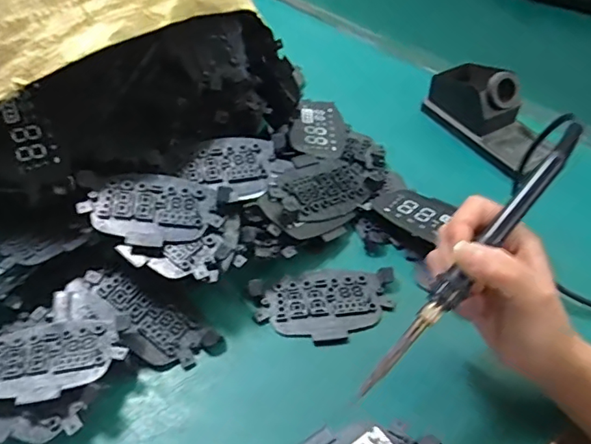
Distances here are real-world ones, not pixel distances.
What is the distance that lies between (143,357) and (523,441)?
281 mm

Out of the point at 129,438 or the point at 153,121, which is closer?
the point at 129,438

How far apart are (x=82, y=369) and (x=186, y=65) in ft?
0.945

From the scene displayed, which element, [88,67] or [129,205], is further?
[88,67]

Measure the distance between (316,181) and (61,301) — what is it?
0.803ft

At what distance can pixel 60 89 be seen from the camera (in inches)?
17.79

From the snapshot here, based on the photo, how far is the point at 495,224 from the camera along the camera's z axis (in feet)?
1.059

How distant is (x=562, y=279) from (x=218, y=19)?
0.492 meters

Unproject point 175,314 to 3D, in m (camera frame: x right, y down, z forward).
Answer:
(-0.097, 0.075, 0.419)

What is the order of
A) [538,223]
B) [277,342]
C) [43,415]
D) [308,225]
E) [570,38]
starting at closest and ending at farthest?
[43,415] → [277,342] → [308,225] → [538,223] → [570,38]

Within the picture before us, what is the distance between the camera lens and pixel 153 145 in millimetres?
472

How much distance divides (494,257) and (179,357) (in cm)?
24.3

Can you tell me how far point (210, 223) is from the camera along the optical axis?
424mm

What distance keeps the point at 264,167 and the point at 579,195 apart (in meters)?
0.352

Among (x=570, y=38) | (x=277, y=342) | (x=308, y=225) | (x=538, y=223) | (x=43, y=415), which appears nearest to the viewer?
(x=43, y=415)

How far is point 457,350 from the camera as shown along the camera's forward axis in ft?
1.328

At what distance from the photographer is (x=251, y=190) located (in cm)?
45.9

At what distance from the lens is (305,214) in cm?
46.3

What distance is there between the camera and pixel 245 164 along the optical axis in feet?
1.537

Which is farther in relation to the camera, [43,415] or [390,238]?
[390,238]

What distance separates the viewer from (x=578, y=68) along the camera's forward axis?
80.9 cm

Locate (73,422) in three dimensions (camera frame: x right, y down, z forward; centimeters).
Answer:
(-15.2, 13.7, 35.1)

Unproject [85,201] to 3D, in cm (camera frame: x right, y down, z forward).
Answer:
(-17.0, -1.7, 41.9)
